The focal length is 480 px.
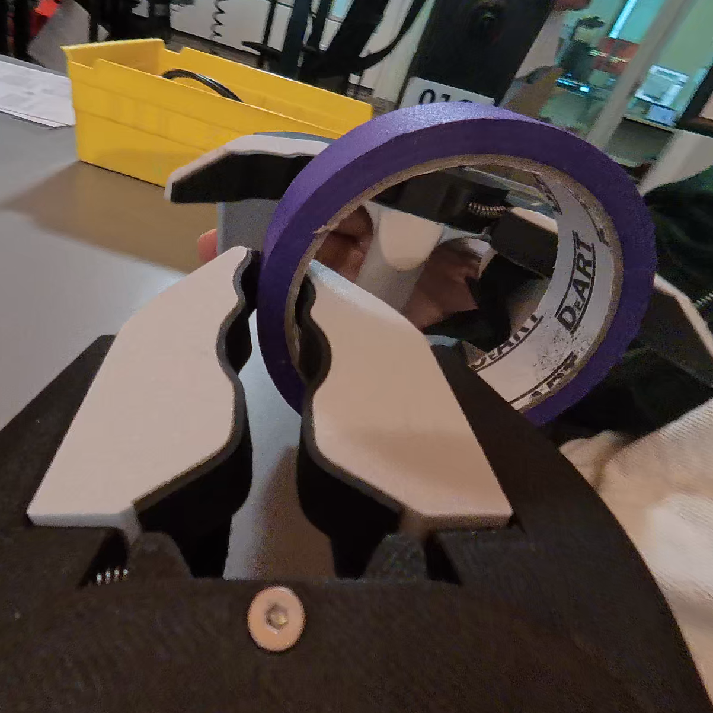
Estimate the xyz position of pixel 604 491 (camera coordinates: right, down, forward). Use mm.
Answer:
(143, 76, 328)

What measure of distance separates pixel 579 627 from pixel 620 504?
0.283 meters

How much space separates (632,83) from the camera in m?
3.436

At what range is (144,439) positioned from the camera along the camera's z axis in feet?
0.237

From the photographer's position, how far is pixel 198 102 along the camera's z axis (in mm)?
372

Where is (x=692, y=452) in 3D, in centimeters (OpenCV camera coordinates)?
(18.3, 4.9, 31.2)

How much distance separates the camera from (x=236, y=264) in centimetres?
11.3

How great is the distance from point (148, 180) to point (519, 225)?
1.257ft

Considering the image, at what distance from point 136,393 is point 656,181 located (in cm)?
343.0

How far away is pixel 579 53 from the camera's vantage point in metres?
4.481

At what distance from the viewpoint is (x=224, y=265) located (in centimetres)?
11.2

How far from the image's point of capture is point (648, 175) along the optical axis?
115.43 inches

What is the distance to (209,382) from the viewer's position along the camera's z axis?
8.3 centimetres

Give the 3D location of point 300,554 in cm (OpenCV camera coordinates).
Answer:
(-2.6, 8.0, 20.9)

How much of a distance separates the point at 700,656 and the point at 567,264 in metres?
0.210

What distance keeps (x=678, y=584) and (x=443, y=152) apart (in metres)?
0.251

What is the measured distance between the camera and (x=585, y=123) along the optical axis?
4128 mm
